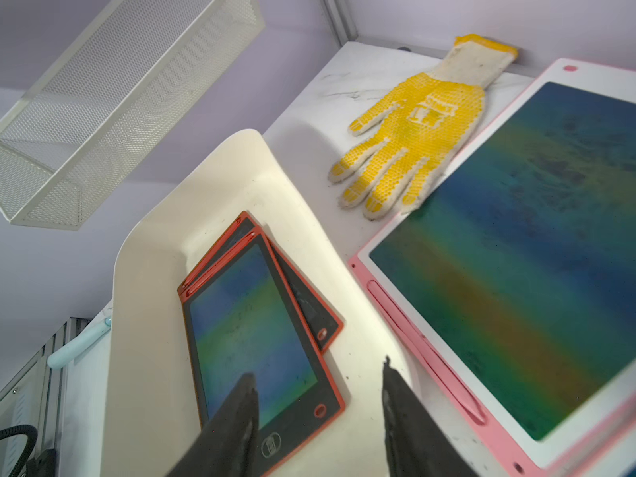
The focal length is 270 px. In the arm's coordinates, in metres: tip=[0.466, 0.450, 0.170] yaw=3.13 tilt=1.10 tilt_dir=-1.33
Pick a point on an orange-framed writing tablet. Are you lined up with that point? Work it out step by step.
Orange-framed writing tablet: pixel (248, 330)
Where the gripper would land if lowered straight down: (400, 406)
Gap right in the image ~ -0.150 m
Gap up in the image ~ 0.066 m
Image right, in the arm's axes = (cos(yaw), sin(yaw)) = (cos(3.13), sin(3.13)) = (-1.000, 0.012)
Image up, in the arm's axes = (-sin(yaw), cos(yaw)) = (-0.012, -1.000)
Move = gap right * image right + gap up * image up = -0.150 * (-1.000, 0.012) + 0.066 * (-0.012, -1.000) = (0.149, -0.068) m
New position = tip + move = (0.466, 0.450) + (0.149, -0.068) = (0.615, 0.382) m
Distance to move = sqrt(0.149**2 + (-0.068)**2) = 0.164 m
Lined up (within 0.02 m)? 0.164 >= 0.02, so no
